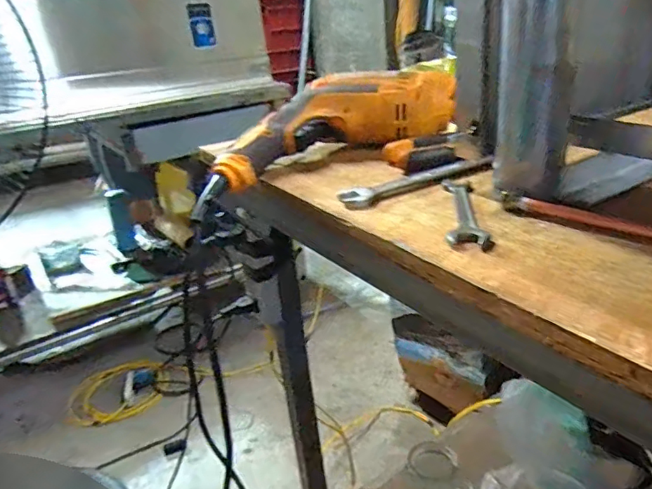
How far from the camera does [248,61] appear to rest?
1.62 meters

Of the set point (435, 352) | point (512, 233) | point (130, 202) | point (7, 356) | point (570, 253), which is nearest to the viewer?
point (570, 253)

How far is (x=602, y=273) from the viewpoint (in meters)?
0.27

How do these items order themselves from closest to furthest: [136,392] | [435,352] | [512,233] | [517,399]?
[512,233], [517,399], [435,352], [136,392]

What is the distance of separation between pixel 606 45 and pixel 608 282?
38.7 cm

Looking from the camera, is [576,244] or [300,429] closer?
[576,244]

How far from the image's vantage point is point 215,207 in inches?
17.55

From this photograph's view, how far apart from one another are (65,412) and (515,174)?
1.39m

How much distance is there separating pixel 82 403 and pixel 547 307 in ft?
4.71

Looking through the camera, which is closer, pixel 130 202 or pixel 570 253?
pixel 570 253

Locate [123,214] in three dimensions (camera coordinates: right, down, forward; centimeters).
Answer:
(-69.5, -10.5, 187.4)

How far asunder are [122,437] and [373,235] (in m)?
1.21

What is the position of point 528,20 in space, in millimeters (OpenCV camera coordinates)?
(133, -147, 321)

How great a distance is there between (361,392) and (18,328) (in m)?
0.88

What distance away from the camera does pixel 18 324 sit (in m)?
1.35

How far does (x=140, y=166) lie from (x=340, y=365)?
2.616ft

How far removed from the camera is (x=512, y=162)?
0.36 m

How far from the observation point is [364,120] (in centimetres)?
51.4

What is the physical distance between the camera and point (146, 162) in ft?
4.86

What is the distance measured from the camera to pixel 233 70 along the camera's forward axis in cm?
158.4

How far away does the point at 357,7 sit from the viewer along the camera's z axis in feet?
6.38

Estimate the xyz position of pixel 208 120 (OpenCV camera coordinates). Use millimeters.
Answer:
(-322, -348, 1469)

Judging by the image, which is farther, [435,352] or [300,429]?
[435,352]
